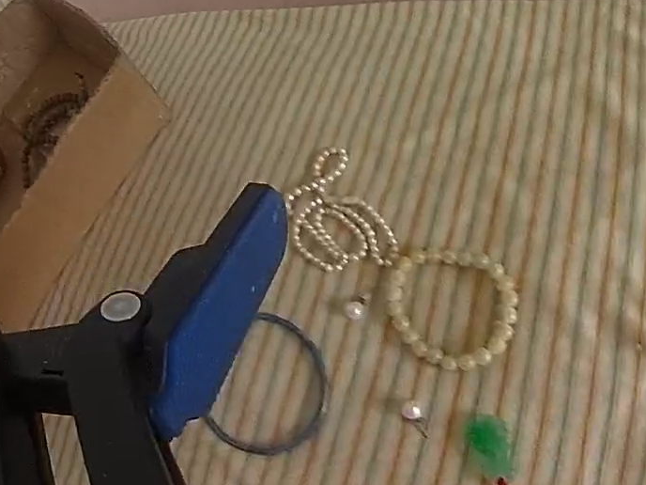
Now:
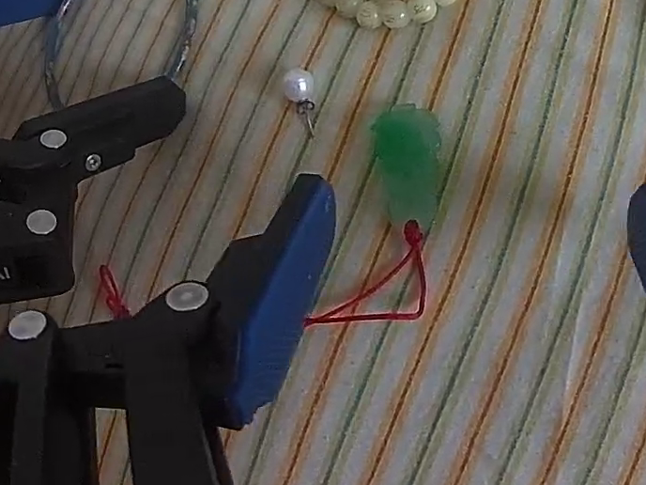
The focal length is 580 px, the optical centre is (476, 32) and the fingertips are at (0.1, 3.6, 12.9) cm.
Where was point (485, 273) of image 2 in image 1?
out of view
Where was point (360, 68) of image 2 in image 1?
[448, 395]
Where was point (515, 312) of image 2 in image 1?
out of view
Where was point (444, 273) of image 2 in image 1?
out of view
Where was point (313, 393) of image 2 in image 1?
out of view
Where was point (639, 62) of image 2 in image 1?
[618, 371]
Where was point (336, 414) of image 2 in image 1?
out of view
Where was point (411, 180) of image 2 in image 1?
[494, 455]
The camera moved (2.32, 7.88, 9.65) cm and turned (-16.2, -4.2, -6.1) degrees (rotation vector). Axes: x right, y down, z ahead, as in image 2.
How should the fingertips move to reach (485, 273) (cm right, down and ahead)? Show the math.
In image 1: out of view, so can't triangulate
Depth ≈ 12.6 cm
Right of the camera ≈ 0.2 cm
Down from the camera ≈ 5.5 cm
Offset = (right, down, depth) - fingertips = (0.2, 5.5, 12.6) - (0.1, 3.6, 12.9) = (0.1, 1.9, -0.3) cm
Would the fingertips close on that exact spot? maybe
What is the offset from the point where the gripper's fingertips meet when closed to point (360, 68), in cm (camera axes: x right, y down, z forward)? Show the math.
In image 1: (448, 395)
Lens distortion: too large to triangulate
Depth ≈ 15.2 cm
Right of the camera = (x - centre x) × depth / focal length = (360 - 476) × 15.2 / 580 = -3.0 cm
Down from the camera = (y - centre y) × depth / focal length = (68 - 32) × 15.2 / 580 = 0.9 cm
Offset = (right, down, depth) - fingertips = (-3.0, 0.9, 15.2) - (0.1, 3.6, 12.9) = (-3.1, -2.7, 2.3) cm
Would the fingertips close on that exact spot? no
